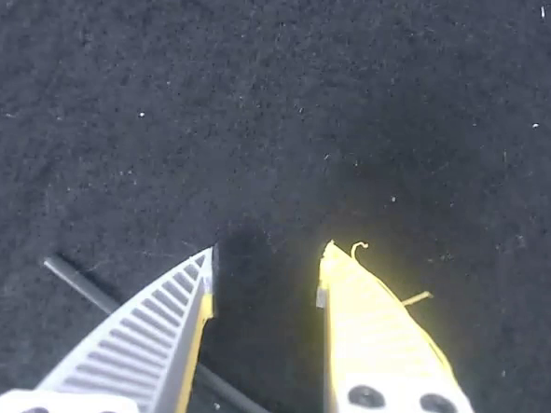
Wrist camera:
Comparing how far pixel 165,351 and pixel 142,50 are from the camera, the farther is pixel 142,50.
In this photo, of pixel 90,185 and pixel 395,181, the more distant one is pixel 395,181.
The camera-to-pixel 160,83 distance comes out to 13.4cm.
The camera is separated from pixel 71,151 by 12.7cm.
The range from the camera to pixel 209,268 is 11.0cm.
